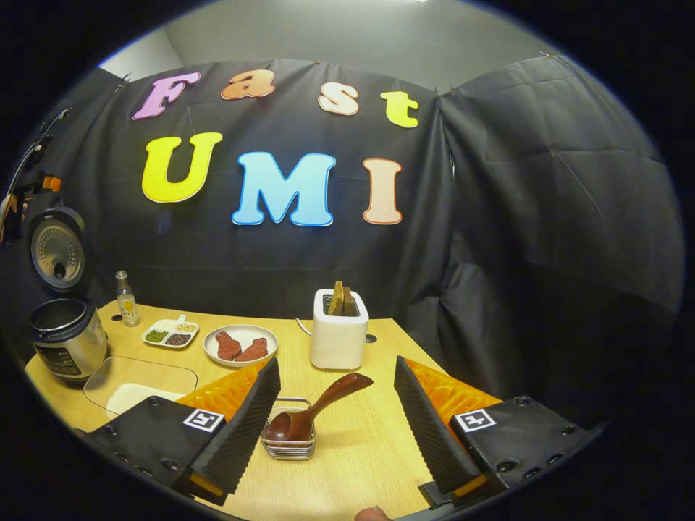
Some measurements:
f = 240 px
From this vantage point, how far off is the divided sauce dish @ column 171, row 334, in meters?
0.489 m

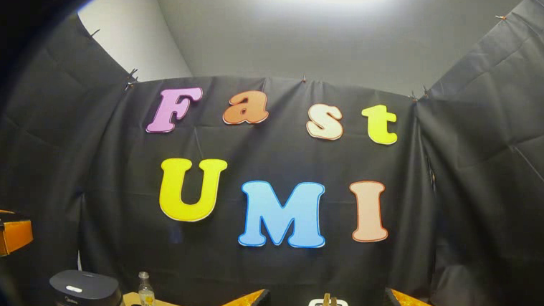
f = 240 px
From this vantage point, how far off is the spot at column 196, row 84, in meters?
1.261 m

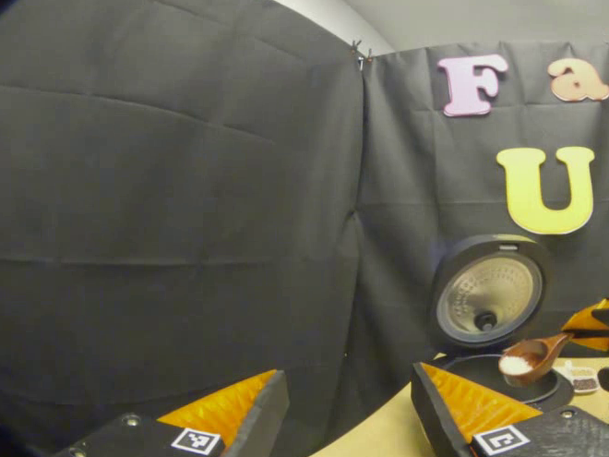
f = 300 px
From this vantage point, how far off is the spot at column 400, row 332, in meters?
1.018 m

